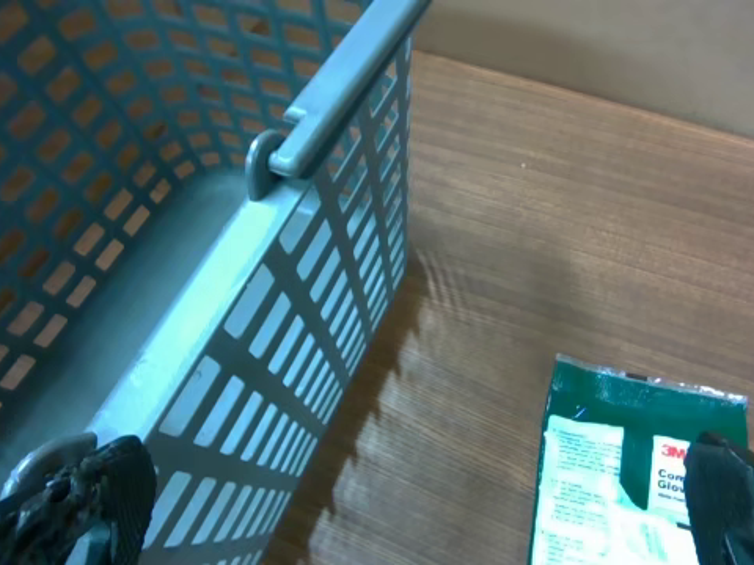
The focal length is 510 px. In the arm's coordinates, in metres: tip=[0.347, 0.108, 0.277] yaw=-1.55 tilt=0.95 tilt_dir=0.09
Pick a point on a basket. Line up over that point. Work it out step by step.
Basket: pixel (162, 261)
Going straight down, the gripper lands at: (458, 532)
Offset right in the image: about -0.251 m
Offset up in the image: about 0.211 m
Image right, in the arm's axes = (cos(yaw), sin(yaw)) = (cos(-1.55), sin(-1.55)) = (0.021, -1.000)
Image up, in the arm's axes = (-sin(yaw), cos(yaw)) = (1.000, 0.021)
Move = offset right * image right + offset up * image up = -0.251 * (0.021, -1.000) + 0.211 * (1.000, 0.021) = (0.206, 0.255) m
New position = tip + move = (0.347, 0.108) + (0.206, 0.255) = (0.553, 0.363) m
Distance to move = sqrt(0.206^2 + 0.255^2) = 0.328 m
Lined up to begin with (within 0.02 m)? 0.328 >= 0.02, so no
